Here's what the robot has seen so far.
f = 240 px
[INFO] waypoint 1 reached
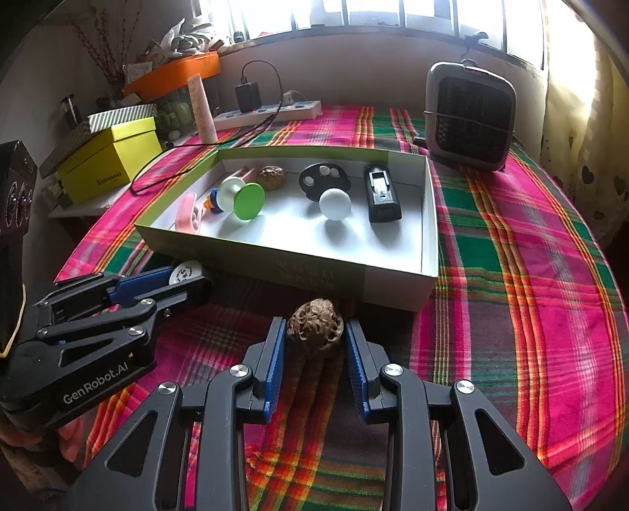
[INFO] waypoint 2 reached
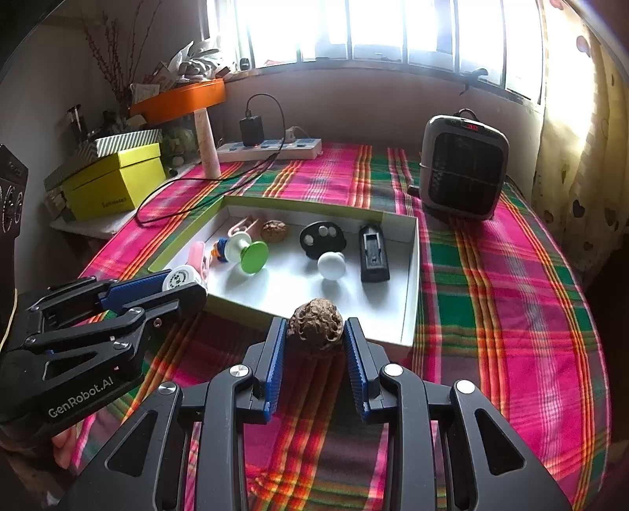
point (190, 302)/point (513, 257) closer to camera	point (190, 302)
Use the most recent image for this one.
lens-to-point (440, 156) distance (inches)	9.6
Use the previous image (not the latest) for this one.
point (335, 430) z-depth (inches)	3.9
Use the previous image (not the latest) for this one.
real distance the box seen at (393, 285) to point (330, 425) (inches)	3.1
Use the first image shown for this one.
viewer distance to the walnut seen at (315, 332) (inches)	4.1
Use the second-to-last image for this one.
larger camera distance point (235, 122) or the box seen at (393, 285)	point (235, 122)
